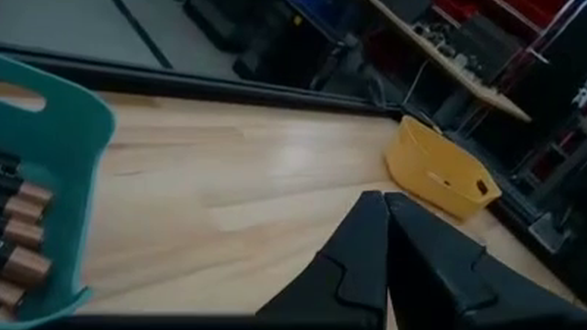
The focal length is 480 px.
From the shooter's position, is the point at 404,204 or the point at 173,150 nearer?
the point at 404,204

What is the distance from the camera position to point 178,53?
8.481ft

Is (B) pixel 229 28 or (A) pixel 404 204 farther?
(B) pixel 229 28

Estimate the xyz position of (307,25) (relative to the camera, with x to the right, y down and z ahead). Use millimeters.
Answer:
(78, -750, 2515)

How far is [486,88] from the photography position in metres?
2.688

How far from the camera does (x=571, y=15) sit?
322.9 centimetres

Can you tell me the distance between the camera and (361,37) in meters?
3.728

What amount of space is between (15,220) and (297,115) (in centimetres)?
37.9

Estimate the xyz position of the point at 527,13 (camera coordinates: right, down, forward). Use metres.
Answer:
(1.716, -1.105, 3.254)

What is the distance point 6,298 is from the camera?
0.217 meters

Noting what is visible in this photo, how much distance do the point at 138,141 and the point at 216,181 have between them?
0.066 metres

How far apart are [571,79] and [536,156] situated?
739 millimetres

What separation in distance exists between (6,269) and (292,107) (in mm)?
410

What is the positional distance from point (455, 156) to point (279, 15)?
2.156 m

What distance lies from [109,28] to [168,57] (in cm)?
30.2

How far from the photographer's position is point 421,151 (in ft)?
1.854

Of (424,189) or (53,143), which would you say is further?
(424,189)

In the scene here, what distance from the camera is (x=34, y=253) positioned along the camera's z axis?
24.4 centimetres

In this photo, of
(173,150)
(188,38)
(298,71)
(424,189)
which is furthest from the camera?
(188,38)

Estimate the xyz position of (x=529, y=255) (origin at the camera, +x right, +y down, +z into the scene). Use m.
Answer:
(0.343, 0.133, 0.669)

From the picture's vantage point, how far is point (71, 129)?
0.279 meters

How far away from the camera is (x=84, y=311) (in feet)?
0.808

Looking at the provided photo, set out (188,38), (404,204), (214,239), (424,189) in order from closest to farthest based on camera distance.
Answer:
(404,204) → (214,239) → (424,189) → (188,38)
